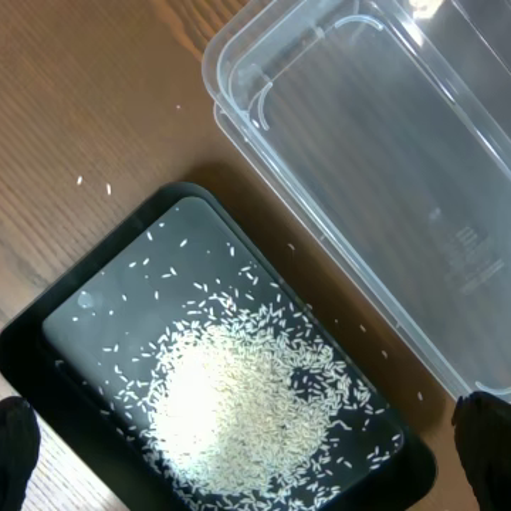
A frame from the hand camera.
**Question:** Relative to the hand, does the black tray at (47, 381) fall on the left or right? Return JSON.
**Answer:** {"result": "left"}

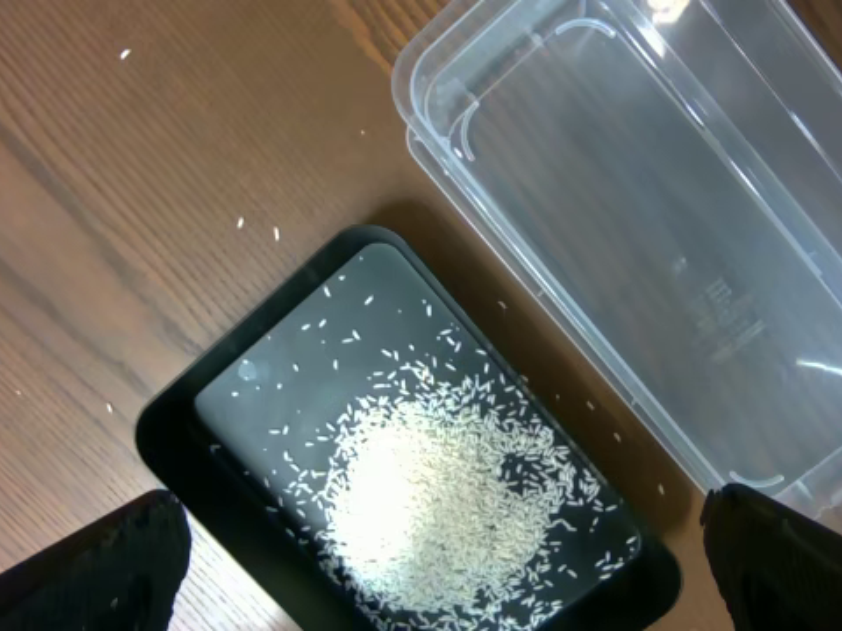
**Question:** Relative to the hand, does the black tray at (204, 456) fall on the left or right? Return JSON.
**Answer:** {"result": "left"}

